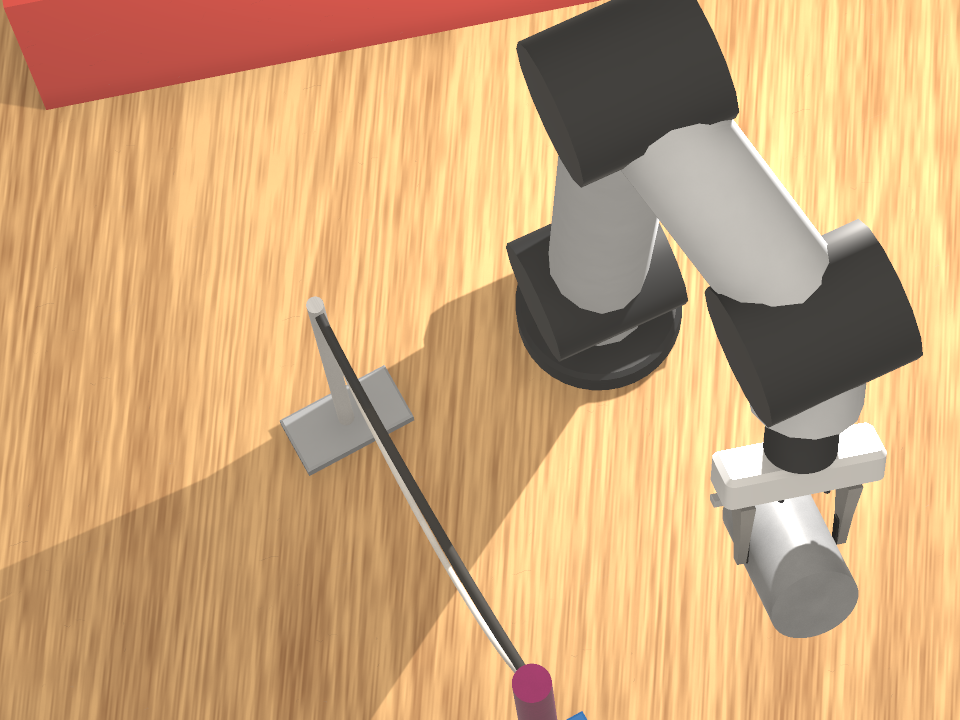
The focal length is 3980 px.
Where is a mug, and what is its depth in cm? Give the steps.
Pixel: (797, 568)
Edge pixels: (764, 504), (827, 630)
Size in the image = √((827 − 764)² + (630 − 504)²) = 141 px
True size ≈ 9.9 cm
Depth = focal length × true size / size in the image = 3980 × 9.9 / 141 = 279.4 cm
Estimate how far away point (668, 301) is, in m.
3.154
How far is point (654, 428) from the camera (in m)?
3.237
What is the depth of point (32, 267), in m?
3.307
